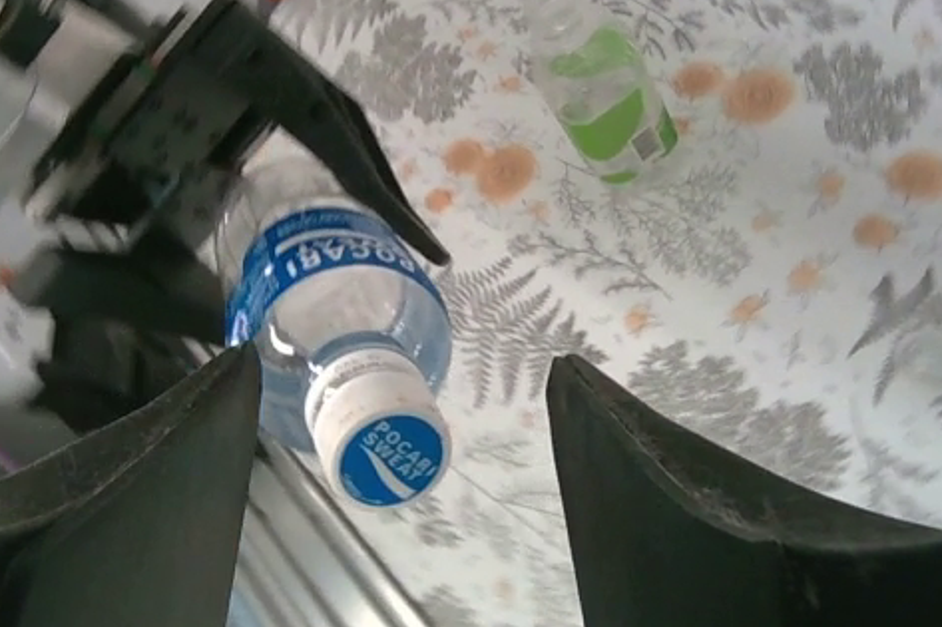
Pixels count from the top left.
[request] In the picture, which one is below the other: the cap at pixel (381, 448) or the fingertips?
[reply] the cap at pixel (381, 448)
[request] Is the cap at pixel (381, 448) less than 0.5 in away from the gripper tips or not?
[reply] no
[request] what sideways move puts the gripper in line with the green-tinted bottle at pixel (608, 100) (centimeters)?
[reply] right 10.7 cm
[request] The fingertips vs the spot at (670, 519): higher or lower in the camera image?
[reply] higher
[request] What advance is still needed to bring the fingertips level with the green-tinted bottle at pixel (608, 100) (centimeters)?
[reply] 26.3 cm
